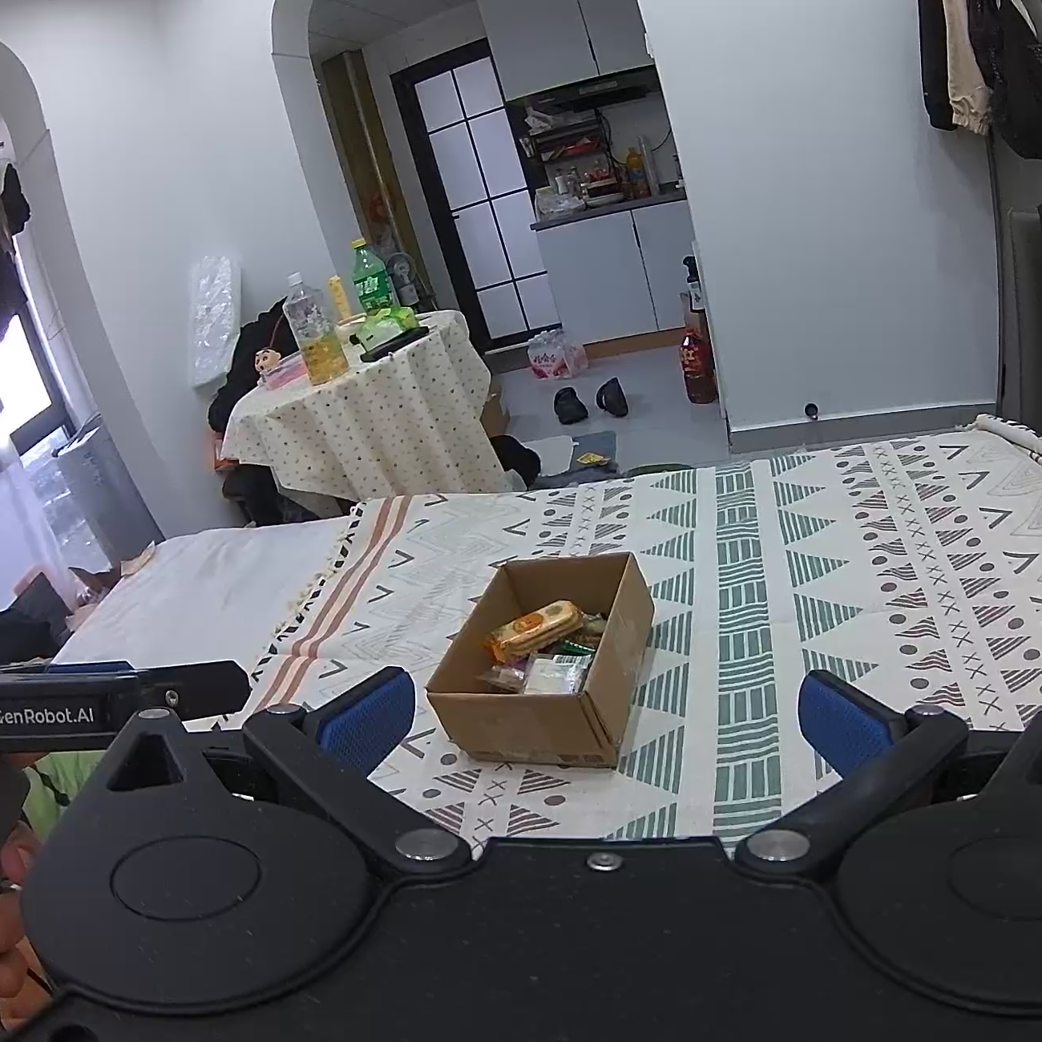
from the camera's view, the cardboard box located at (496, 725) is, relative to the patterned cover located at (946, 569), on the left.
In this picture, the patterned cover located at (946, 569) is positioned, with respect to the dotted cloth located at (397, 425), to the right.
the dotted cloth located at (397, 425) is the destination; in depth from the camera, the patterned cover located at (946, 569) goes farther
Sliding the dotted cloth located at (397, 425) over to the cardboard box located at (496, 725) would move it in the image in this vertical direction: down.
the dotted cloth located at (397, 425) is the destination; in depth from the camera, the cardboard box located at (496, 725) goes farther
